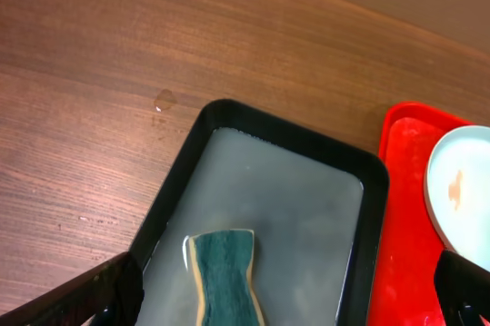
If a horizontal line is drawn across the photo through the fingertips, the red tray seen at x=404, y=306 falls below it.
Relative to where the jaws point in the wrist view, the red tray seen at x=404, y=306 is 17 cm down.
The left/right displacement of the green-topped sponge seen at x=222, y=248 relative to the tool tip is 5 cm left.
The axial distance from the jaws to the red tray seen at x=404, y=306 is 12 cm.
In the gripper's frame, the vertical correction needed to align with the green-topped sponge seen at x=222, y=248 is 9 cm down.
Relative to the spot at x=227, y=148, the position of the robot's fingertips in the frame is lower.
